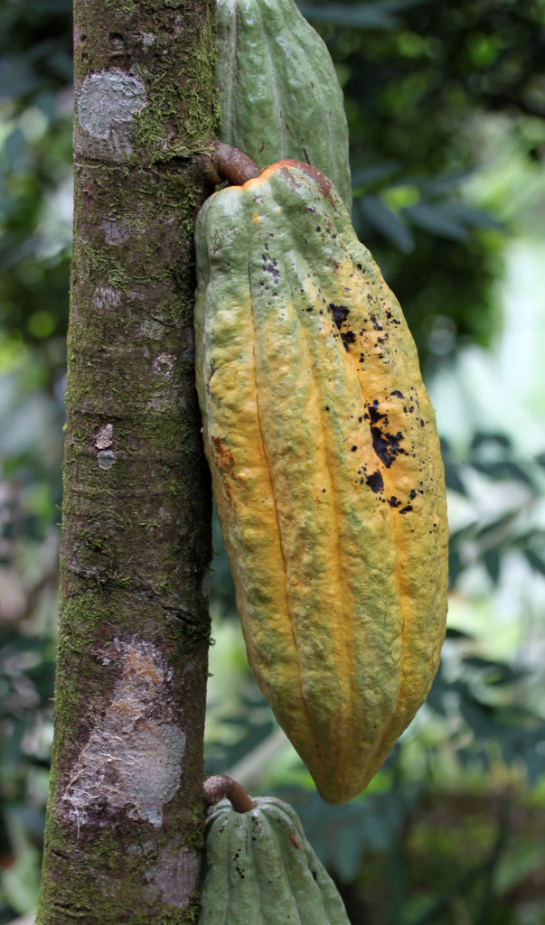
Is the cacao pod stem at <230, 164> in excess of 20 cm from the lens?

yep

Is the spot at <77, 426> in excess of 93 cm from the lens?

nope

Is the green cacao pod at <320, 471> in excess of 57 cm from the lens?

nope

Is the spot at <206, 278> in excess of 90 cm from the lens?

nope

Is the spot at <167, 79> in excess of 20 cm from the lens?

yep

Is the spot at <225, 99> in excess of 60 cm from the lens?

nope

